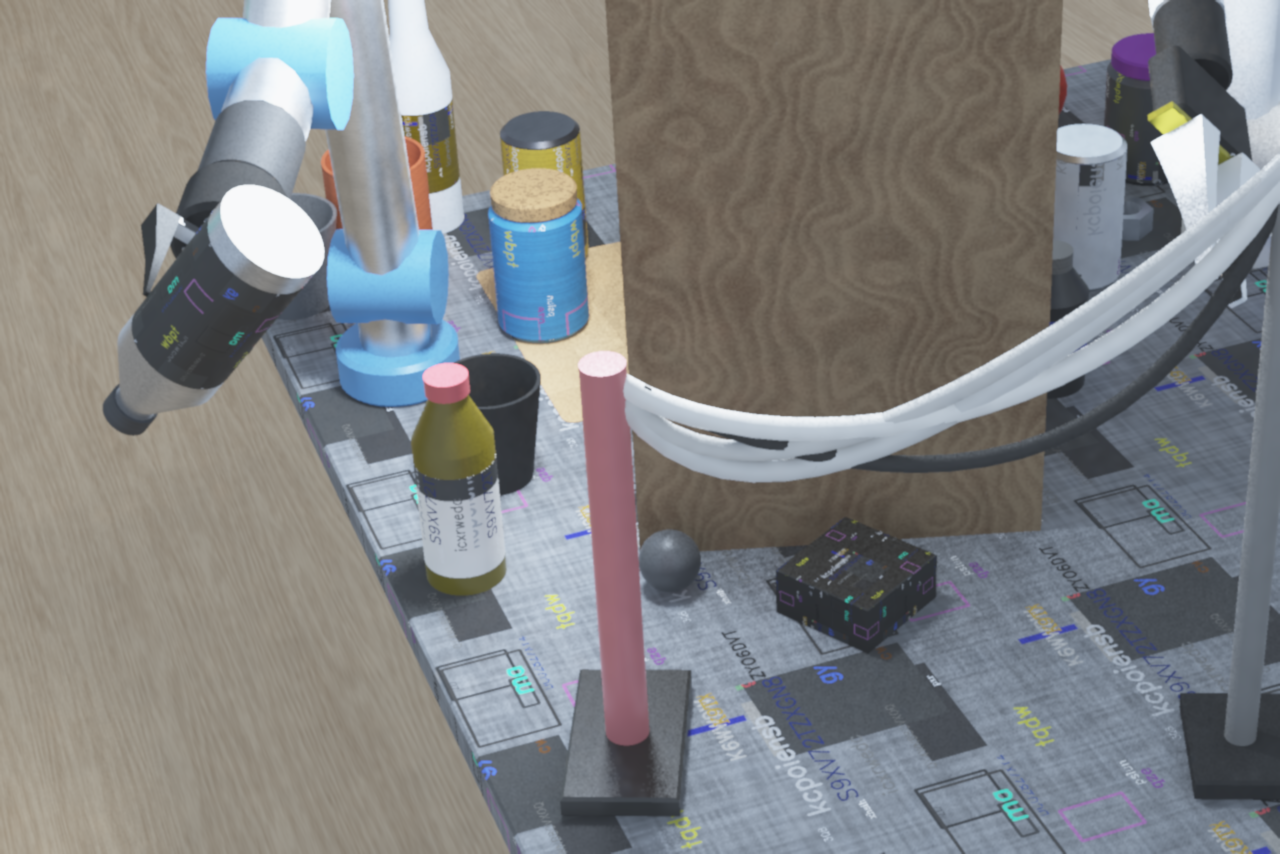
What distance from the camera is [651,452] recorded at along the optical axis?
5.686ft

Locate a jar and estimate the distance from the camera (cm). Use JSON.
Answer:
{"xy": [538, 255], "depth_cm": 198.0}

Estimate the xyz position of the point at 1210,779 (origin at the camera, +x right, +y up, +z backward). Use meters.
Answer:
(0.343, -0.212, -1.528)

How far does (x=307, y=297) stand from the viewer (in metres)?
2.07

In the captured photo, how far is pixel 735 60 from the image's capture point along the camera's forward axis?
62.15 inches

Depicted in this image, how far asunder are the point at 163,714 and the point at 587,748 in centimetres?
118.9

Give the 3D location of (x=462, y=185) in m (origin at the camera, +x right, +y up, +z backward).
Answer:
(-0.256, 0.348, -3.661)

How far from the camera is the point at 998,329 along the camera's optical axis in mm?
1690

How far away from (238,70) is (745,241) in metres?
0.34

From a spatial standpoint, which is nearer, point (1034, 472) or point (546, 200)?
point (1034, 472)

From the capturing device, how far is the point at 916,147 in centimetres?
161.5

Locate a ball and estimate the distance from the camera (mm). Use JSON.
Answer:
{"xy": [669, 560], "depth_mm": 1714}

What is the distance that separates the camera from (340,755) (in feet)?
8.53

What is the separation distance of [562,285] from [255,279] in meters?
0.63

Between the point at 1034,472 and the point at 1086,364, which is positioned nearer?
the point at 1086,364

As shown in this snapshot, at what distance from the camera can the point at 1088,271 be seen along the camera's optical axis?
2.04m

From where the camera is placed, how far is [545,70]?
3.98m

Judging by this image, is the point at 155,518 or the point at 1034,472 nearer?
the point at 1034,472

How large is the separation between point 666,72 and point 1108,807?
20.68 inches
